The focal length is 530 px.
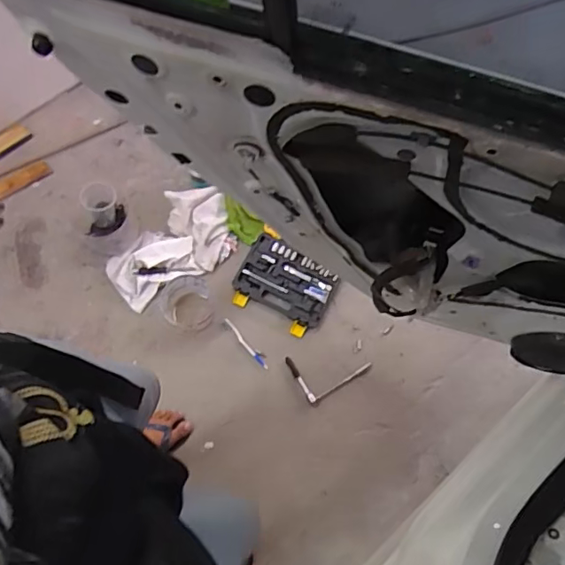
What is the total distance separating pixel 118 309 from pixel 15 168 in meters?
0.602

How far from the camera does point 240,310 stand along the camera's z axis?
1.522 m

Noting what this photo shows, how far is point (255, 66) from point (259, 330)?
1104 mm

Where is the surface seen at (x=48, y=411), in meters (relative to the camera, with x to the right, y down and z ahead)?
(-0.191, 0.105, 0.433)

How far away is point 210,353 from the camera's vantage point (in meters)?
1.497

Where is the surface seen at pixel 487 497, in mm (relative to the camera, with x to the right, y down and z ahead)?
(404, 424, 1049)

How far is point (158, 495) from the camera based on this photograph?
0.503 metres

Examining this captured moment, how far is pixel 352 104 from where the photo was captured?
0.464m

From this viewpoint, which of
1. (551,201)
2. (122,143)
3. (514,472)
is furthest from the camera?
(122,143)

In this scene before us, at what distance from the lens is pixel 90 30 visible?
1.456 ft

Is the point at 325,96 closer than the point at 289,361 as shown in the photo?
Yes

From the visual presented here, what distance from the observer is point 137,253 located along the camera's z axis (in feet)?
5.029

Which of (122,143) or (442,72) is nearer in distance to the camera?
(442,72)

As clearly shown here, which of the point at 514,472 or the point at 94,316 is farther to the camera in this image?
the point at 94,316

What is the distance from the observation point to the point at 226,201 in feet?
5.228

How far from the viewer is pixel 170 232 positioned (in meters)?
1.590

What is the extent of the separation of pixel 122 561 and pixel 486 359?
1.314 metres

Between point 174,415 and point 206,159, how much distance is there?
0.952 m

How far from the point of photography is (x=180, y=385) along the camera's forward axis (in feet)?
4.817

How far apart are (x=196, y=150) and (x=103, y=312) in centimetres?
105.4

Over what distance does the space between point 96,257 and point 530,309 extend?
3.885 ft

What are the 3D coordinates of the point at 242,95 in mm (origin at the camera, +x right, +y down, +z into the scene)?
(-37, -170, 483)

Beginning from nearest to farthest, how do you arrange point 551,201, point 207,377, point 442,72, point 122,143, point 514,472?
point 442,72, point 551,201, point 514,472, point 207,377, point 122,143
